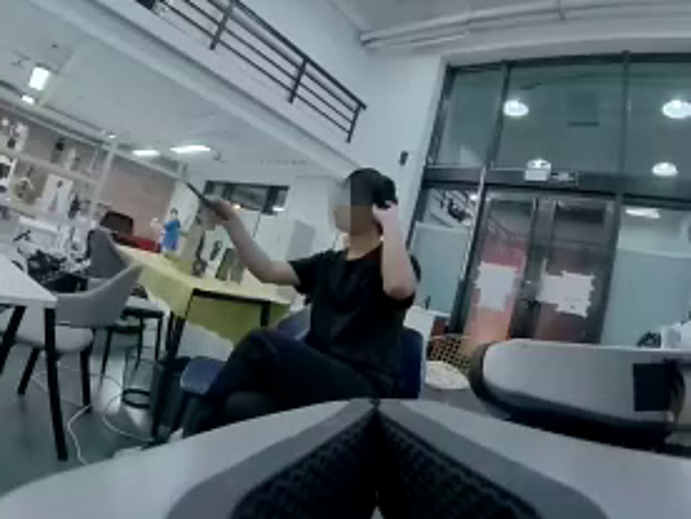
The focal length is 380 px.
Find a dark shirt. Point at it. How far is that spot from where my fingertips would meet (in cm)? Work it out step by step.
Where the fingertips would meet: at (393, 394), depth ~ 11.0 cm
Dark shirt: at (356, 324), depth ~ 122.6 cm
Ahead = object depth - fingertip depth = 122.6 - 11.0 = 111.6 cm
Right of the fingertips ~ -4.4 cm
Down from the fingertips ~ 29.2 cm
Total distance = sqrt(ahead**2 + right**2 + down**2) = sqrt(111.6**2 + (-4.4)**2 + 29.2**2) = 115.4 cm
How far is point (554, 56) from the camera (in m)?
4.623
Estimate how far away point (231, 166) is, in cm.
612.2
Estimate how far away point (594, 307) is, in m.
3.655
